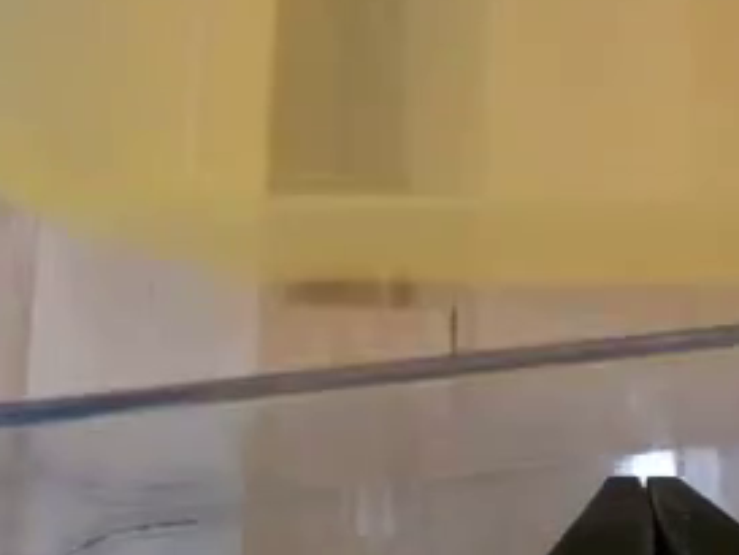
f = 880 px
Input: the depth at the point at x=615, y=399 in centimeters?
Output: 17 cm
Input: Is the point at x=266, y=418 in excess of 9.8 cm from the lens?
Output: yes
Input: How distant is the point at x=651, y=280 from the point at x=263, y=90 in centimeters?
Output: 9 cm
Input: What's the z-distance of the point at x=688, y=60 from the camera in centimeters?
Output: 18 cm
